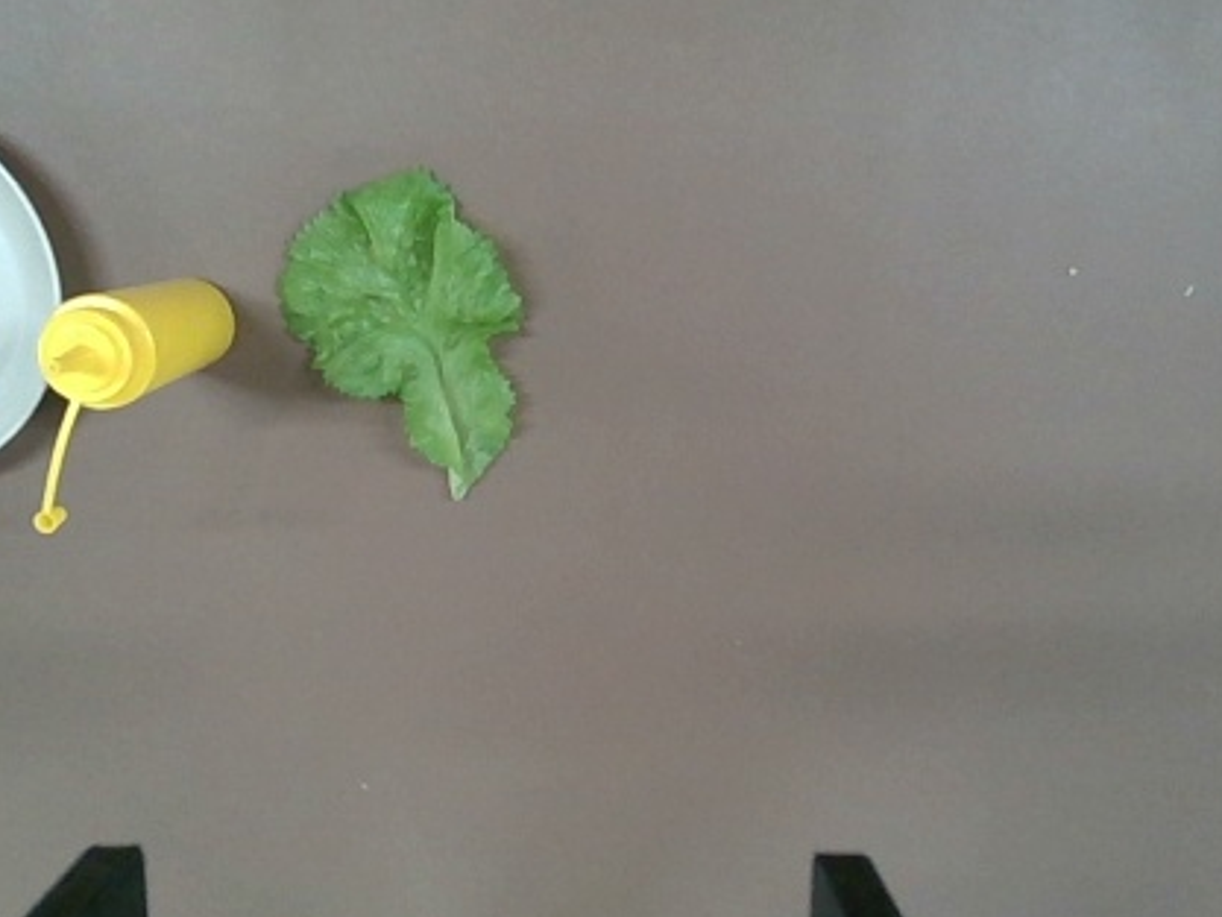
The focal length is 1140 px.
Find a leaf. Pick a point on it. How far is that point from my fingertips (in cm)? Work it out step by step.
Where the fingertips would meet: at (489, 880), depth ≈ 16.4 cm
Leaf: at (397, 294), depth ≈ 58.4 cm
Ahead = object depth - fingertip depth = 58.4 - 16.4 = 42.0 cm
Right of the fingertips ≈ -7.5 cm
Down from the fingertips ≈ -14.9 cm
Straight-line distance = √(ahead² + right² + down²) = √(42.0² + (-7.5)² + (-14.9)²) = 45.2 cm
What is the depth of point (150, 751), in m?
0.66
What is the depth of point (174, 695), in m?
0.65
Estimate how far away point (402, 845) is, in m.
0.67
